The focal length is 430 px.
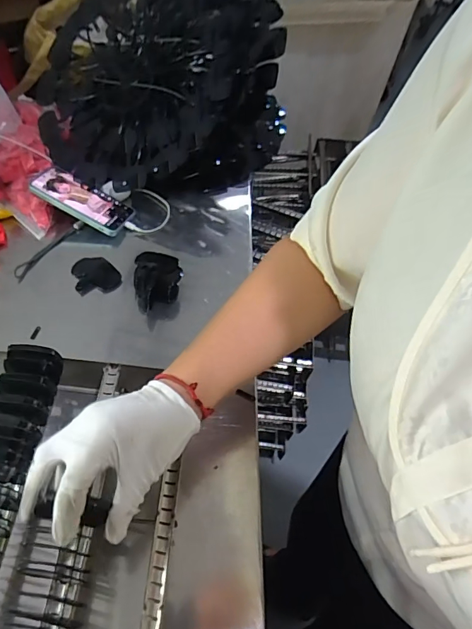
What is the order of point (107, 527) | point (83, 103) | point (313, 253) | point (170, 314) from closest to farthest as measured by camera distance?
1. point (107, 527)
2. point (313, 253)
3. point (170, 314)
4. point (83, 103)

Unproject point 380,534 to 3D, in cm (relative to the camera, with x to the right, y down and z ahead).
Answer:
(12.2, 19.6, 38.8)

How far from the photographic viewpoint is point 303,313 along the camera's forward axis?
415mm

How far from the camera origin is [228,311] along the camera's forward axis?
0.395m

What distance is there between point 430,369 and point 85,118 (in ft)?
2.308

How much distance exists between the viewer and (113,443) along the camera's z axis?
30.2 centimetres

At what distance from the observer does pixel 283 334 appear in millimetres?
410

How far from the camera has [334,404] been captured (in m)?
1.609

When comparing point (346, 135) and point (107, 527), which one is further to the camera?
point (346, 135)

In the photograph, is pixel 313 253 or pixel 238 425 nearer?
pixel 313 253

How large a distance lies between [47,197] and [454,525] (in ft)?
2.109

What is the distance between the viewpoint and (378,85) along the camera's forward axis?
1.442m

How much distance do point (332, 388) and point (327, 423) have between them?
5.07 inches

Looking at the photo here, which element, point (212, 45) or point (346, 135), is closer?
point (212, 45)

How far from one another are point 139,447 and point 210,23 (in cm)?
69.6

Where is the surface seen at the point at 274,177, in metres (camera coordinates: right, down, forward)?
(0.086, -0.378, 1.357)

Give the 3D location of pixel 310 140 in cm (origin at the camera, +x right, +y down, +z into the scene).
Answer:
(19.1, -49.3, 142.6)

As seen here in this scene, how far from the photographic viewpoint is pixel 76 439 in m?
0.303

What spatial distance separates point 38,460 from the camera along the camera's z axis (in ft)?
0.992

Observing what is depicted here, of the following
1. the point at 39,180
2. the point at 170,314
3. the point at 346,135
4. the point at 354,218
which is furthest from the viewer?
the point at 346,135

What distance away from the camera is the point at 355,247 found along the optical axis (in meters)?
0.375

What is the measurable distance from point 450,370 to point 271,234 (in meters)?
0.724

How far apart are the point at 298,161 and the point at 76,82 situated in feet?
2.662
